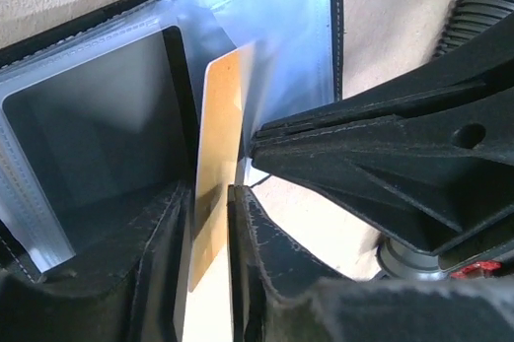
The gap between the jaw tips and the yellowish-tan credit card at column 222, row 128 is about 2.2 cm.
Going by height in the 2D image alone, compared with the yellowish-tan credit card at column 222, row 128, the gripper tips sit lower.
